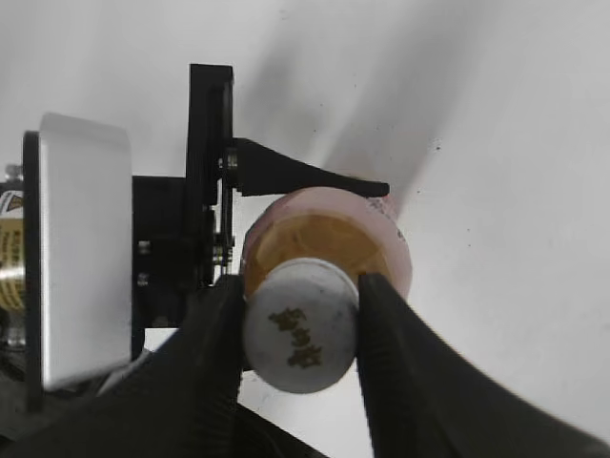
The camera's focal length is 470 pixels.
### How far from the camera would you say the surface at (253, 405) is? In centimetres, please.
approx. 32.2 cm

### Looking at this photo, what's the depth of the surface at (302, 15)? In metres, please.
approx. 0.294 m

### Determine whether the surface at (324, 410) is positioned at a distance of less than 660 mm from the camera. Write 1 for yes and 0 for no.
1

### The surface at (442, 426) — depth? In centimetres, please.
approx. 6.1 cm

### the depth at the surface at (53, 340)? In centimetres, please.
approx. 9.8 cm

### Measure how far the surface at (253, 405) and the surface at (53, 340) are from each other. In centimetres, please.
approx. 24.8 cm

